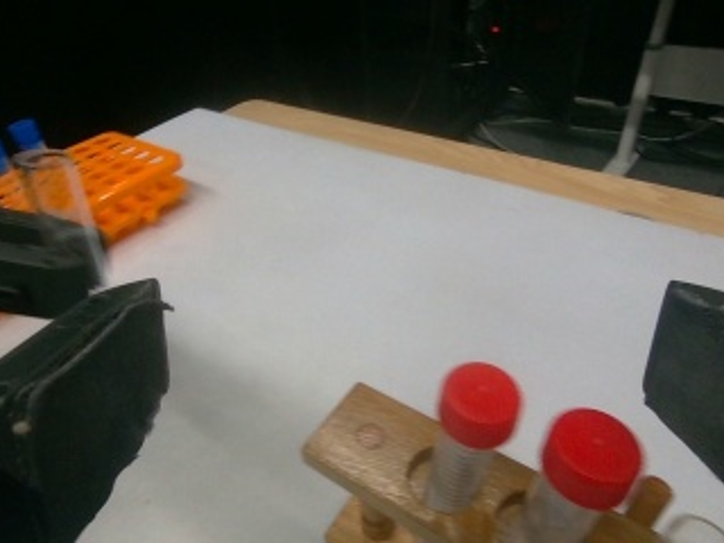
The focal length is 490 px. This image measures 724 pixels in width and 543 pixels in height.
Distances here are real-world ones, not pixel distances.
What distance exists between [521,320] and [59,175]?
0.27 m

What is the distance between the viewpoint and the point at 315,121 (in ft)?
2.13

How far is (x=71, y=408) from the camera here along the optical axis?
0.06 meters

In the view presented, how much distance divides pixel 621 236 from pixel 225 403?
1.033 feet

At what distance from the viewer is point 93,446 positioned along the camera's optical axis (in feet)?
0.21

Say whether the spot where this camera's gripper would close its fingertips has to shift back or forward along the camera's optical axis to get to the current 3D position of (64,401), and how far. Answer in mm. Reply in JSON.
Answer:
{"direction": "back", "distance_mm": 53}

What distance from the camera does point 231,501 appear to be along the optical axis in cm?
24.2

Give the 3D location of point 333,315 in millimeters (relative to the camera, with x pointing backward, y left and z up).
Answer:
(-339, 20, -30)

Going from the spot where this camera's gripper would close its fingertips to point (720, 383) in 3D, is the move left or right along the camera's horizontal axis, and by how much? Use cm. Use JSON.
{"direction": "right", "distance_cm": 4.6}

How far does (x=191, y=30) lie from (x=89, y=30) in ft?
1.02

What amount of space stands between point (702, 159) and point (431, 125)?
92.6cm

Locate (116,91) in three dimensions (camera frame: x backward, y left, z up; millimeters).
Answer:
(-1190, 604, 442)

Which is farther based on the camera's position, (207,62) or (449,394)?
(207,62)

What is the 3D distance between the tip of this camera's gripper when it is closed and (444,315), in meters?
0.23

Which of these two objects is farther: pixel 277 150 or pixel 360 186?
pixel 277 150

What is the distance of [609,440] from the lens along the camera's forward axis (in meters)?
0.11

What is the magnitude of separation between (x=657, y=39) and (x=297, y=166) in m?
1.38

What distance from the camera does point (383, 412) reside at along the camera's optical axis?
17.6cm

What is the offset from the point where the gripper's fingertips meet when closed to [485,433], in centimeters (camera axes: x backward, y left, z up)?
(-0.9, -2.3, -3.3)

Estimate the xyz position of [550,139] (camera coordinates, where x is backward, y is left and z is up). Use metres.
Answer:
(-1.875, -0.716, 0.504)

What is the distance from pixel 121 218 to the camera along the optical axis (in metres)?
0.42

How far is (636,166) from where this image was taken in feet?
5.48

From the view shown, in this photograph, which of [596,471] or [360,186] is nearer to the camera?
[596,471]

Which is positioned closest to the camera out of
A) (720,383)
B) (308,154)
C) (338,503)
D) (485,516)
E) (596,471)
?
(720,383)

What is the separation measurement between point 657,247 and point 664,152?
164.2 cm

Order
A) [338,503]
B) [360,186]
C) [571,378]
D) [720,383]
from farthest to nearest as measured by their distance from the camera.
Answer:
[360,186] > [571,378] > [338,503] > [720,383]

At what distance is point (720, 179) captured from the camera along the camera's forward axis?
61.76 inches
